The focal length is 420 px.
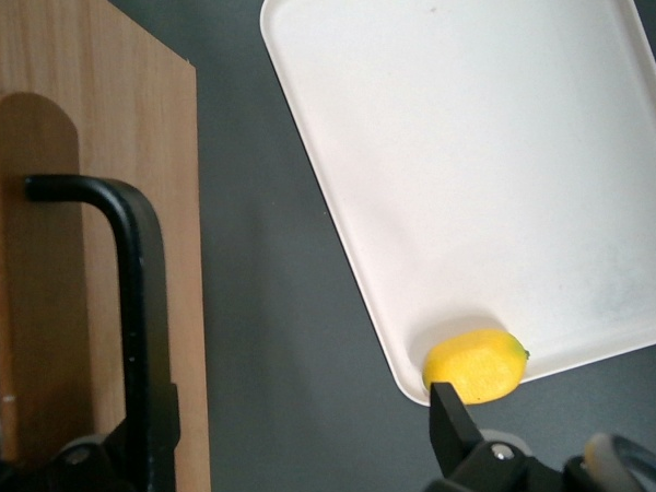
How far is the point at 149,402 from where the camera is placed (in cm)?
10.6

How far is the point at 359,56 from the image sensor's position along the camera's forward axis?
352 millimetres

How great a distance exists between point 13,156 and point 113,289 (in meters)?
0.063

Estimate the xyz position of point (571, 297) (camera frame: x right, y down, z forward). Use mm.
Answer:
(201, 43, 345)

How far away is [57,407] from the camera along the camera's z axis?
124 millimetres

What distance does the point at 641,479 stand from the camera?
0.097 metres

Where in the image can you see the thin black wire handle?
[137, 300]

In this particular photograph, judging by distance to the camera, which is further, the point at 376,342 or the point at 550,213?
the point at 376,342

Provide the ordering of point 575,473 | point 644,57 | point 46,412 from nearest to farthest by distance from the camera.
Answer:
point 575,473 → point 46,412 → point 644,57

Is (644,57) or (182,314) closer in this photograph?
(182,314)

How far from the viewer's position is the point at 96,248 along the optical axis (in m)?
0.152

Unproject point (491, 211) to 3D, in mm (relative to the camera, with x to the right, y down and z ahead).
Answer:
(135, -29, 348)

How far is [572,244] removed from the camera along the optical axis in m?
0.341

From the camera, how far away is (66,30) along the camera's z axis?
0.146 m

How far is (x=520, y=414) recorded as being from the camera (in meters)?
0.363

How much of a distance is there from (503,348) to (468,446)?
242mm

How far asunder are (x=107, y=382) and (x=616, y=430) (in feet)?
1.299

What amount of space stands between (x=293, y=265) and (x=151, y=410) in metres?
0.276
